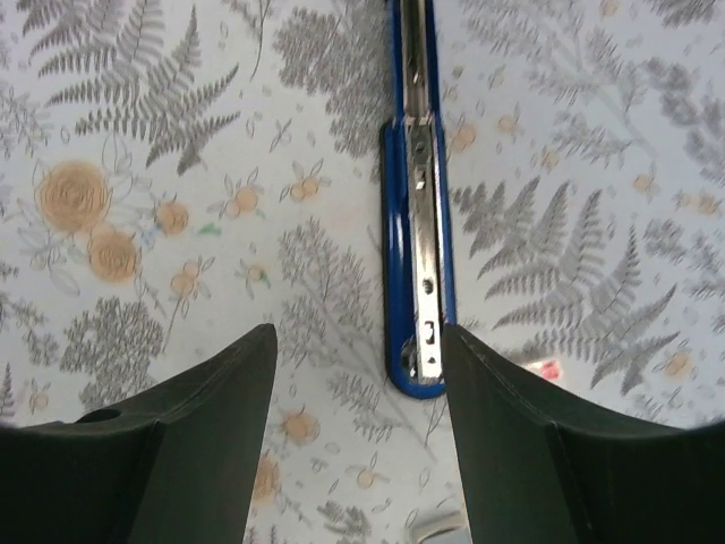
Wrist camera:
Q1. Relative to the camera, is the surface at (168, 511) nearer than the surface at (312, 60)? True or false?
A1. True.

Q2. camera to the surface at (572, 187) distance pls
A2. 25.9 centimeters.

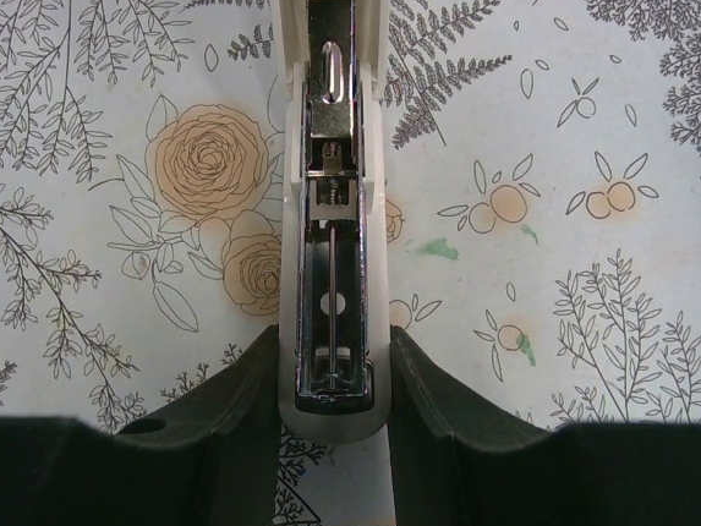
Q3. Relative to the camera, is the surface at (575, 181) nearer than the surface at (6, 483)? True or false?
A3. False.

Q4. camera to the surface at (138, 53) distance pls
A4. 16.1 centimeters.

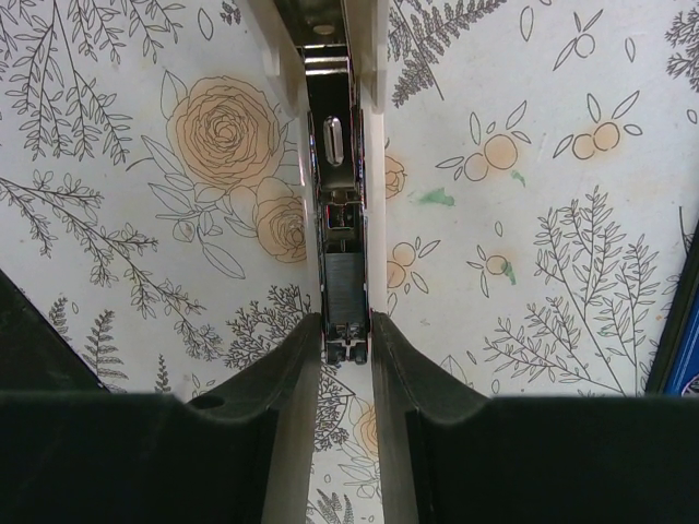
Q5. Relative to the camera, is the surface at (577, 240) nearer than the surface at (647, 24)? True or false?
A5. False.

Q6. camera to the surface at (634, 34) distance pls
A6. 13.8 centimeters.

